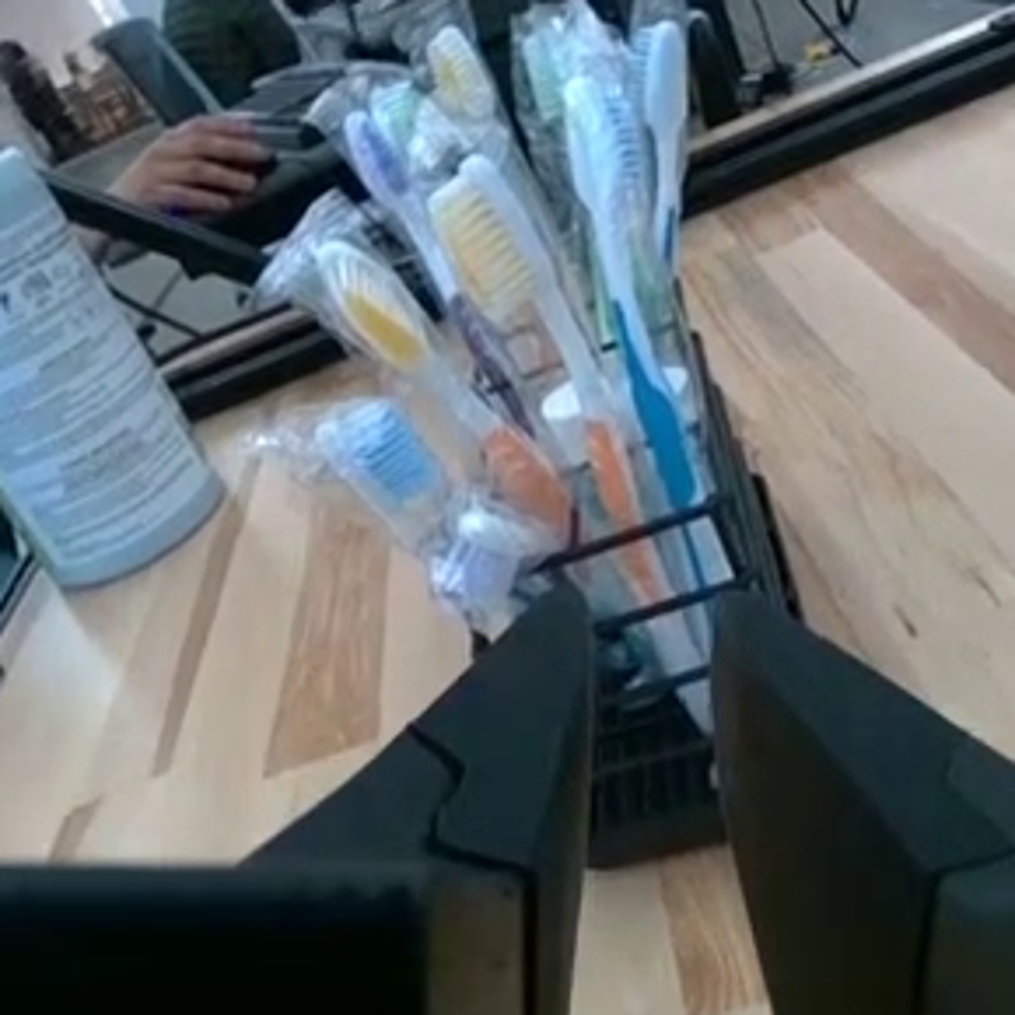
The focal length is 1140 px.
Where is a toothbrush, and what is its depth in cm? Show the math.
Location: (383, 316)
Edge pixels: (325, 246), (559, 530)
Apparent size = sqrt((559 - 325)^2 + (530 - 246)^2) = 368 px
True size ≈ 7.5 cm
Depth = focal length * true size / apparent size = 1140 * 7.5 / 368 = 23.2 cm
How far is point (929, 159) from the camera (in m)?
0.672
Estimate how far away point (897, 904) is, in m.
0.063
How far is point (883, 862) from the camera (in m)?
0.064
